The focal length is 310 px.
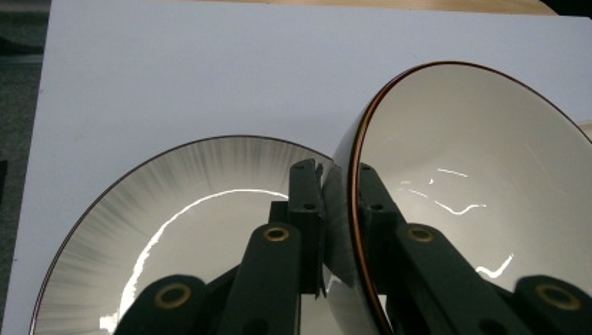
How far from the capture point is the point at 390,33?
37.0cm

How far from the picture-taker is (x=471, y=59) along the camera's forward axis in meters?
0.38

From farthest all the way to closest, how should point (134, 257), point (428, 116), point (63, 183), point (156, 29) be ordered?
point (156, 29), point (63, 183), point (134, 257), point (428, 116)

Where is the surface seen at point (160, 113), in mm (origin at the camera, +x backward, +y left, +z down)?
(-233, 102, -41)

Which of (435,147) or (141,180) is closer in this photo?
(435,147)

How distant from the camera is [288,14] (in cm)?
34.6

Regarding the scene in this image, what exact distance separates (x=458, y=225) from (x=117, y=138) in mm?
216

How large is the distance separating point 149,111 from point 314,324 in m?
0.19

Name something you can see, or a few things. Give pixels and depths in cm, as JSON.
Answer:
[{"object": "bowl", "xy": [480, 204], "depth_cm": 13.5}, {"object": "plate", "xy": [173, 211], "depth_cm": 18.4}]

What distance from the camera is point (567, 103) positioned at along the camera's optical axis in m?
0.37

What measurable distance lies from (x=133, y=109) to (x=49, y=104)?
2.12 inches

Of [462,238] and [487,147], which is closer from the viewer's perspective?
[487,147]

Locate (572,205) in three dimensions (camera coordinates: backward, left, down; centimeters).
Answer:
(-10.3, -9.4, 1.3)

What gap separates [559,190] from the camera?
0.11 metres

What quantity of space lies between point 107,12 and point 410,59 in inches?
12.19

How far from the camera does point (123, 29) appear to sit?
0.28 meters

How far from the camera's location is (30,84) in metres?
0.95

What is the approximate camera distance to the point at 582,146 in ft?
0.32
